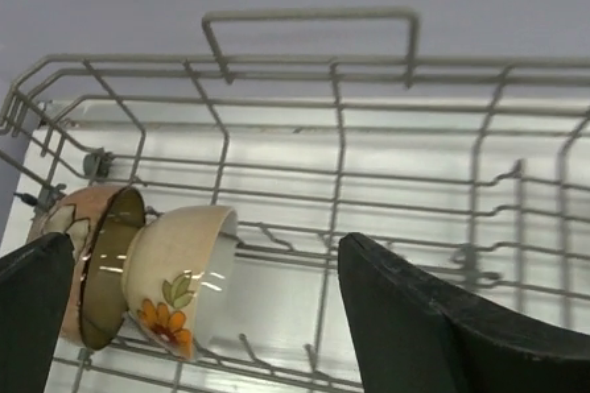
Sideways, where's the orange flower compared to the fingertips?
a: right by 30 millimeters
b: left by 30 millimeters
b
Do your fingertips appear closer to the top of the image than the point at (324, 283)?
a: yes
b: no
a
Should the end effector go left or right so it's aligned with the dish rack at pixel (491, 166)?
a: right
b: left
a
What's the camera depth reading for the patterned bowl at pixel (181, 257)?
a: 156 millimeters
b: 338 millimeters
b
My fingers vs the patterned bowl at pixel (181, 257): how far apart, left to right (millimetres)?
left by 20 millimeters
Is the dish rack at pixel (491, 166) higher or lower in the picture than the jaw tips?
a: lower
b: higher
b
